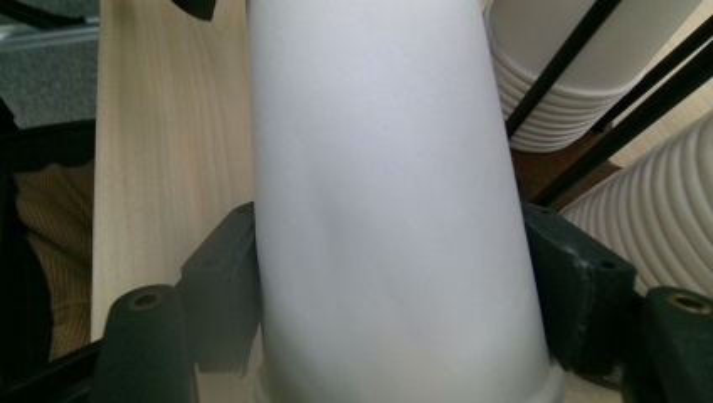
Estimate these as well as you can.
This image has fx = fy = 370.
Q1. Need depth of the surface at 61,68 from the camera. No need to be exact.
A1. Roughly 0.99 m

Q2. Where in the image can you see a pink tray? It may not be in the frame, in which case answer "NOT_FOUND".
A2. NOT_FOUND

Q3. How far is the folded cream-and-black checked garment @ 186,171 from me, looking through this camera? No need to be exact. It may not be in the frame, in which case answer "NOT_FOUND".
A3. NOT_FOUND

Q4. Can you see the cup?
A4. Yes

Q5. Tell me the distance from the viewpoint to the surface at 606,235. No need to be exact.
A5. Roughly 0.13 m

